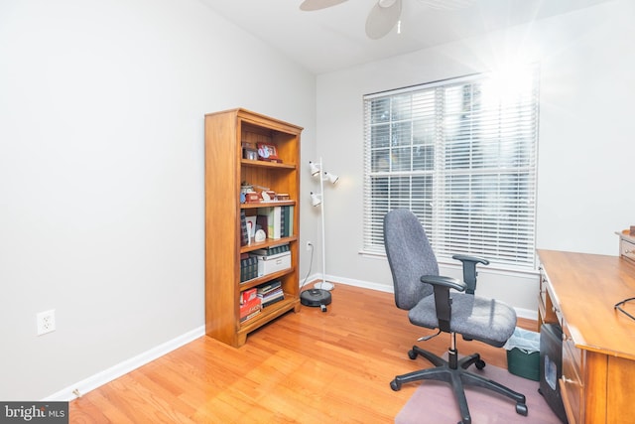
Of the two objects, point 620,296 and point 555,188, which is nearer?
point 620,296

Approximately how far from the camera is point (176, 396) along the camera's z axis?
1.66 metres

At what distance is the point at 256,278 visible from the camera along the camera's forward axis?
98.3 inches

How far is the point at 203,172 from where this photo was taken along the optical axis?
235cm

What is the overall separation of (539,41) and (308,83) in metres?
2.27

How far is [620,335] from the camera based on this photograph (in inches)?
35.2

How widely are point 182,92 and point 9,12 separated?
91 centimetres

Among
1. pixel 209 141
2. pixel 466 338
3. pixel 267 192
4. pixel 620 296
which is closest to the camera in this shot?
pixel 620 296

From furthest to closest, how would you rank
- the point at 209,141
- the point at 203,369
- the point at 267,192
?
1. the point at 267,192
2. the point at 209,141
3. the point at 203,369

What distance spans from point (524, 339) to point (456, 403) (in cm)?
81

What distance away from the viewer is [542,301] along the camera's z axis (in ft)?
6.65

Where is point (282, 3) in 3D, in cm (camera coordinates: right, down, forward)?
(-27, -162, 232)

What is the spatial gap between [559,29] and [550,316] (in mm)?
2296

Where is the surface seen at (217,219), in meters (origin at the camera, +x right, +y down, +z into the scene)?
(-0.75, 0.06, 2.27)

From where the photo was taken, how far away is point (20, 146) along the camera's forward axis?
4.75 feet

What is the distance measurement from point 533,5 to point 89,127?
3234 millimetres

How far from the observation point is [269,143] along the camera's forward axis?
113 inches

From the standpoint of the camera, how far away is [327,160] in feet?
12.2

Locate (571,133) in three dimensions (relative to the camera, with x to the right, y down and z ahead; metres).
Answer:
(2.07, -0.64, 2.45)

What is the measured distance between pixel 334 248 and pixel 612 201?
8.40ft

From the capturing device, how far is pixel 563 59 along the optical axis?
246 cm

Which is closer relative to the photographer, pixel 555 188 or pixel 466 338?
pixel 466 338

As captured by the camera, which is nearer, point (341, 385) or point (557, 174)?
point (341, 385)
